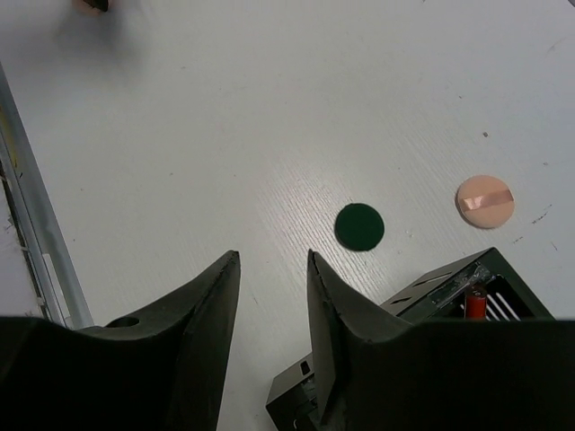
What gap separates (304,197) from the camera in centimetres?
39.0

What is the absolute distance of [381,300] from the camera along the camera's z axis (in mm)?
359

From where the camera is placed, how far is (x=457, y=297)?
0.764 ft

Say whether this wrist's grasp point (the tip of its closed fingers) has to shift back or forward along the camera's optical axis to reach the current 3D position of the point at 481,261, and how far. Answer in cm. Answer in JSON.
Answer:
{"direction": "forward", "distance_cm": 9.0}

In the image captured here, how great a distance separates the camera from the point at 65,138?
0.411 m

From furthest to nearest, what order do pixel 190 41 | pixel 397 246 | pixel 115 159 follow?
pixel 190 41, pixel 115 159, pixel 397 246

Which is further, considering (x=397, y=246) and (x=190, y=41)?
(x=190, y=41)

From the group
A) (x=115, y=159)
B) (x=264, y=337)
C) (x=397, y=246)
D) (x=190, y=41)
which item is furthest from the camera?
(x=190, y=41)

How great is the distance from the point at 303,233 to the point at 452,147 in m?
0.203

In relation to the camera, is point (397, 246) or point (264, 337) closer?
point (264, 337)

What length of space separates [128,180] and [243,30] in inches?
9.55

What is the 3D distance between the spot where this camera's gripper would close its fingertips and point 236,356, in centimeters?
23.1

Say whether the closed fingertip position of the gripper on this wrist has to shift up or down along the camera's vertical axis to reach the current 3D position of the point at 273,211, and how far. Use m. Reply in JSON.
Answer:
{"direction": "up", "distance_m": 0.027}

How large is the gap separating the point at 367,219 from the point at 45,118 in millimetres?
400

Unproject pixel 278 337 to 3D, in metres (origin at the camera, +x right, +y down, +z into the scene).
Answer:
(-0.009, 0.116, 0.349)

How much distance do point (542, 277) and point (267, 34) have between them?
42.8 centimetres

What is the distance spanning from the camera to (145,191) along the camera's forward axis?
39.3 centimetres

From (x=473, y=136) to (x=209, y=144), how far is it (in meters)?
0.310

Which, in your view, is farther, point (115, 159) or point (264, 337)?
point (115, 159)

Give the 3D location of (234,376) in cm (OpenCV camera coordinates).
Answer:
(-5.1, 15.1, 33.9)

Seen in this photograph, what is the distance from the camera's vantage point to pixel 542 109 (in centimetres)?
41.9

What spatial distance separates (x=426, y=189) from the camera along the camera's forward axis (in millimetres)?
392

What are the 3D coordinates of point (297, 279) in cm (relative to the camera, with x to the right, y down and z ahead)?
(1.0, 6.1, 36.5)

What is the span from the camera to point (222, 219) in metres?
0.383

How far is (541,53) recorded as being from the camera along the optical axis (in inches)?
17.37

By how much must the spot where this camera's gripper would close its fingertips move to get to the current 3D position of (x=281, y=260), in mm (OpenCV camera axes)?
(0, 26, 221)

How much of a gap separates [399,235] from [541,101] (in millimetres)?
252
